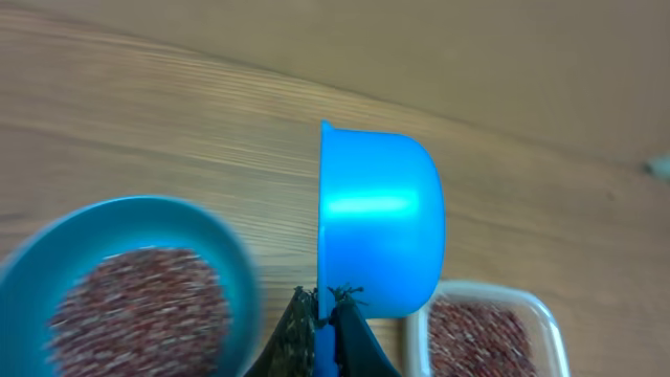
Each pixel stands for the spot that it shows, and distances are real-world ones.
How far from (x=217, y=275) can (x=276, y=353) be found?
25.7 centimetres

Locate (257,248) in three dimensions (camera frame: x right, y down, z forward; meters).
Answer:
(-0.080, 0.066, 0.362)

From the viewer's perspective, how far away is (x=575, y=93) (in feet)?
1.568

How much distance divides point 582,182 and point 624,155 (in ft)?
0.384

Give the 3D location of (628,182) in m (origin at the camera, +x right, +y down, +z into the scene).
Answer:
(0.519, -0.008, 0.589)

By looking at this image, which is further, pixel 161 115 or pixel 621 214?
pixel 621 214

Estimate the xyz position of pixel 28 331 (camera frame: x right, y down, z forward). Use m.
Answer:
(-0.208, 0.099, 0.231)

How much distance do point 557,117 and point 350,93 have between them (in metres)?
0.325

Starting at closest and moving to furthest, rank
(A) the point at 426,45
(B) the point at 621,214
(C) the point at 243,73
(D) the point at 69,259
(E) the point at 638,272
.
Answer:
(D) the point at 69,259 → (A) the point at 426,45 → (C) the point at 243,73 → (E) the point at 638,272 → (B) the point at 621,214

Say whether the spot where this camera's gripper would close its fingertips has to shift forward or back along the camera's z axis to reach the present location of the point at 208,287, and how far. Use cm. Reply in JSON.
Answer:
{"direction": "forward", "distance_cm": 19.4}

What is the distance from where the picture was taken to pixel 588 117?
517 mm

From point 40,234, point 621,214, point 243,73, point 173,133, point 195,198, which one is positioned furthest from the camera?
point 621,214

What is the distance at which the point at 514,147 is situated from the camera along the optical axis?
1.789ft

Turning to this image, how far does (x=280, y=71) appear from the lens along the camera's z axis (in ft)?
1.556

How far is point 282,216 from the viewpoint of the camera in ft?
1.266

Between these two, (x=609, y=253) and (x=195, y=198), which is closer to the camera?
(x=195, y=198)

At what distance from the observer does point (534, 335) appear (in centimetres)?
35.2

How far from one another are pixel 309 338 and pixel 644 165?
2.617 feet

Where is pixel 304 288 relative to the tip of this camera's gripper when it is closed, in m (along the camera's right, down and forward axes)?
(-0.029, 0.072, 0.263)

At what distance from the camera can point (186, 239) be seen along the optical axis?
0.960 ft

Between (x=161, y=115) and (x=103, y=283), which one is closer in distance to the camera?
(x=103, y=283)

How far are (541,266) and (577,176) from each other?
0.201 meters

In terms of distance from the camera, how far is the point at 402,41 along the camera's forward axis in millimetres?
422

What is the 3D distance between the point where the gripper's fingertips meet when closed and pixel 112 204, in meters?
0.222

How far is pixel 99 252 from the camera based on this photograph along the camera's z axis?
0.891 ft

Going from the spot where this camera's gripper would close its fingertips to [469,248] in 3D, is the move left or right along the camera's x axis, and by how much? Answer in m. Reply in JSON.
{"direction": "right", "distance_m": 0.178}

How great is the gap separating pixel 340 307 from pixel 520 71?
48.5cm
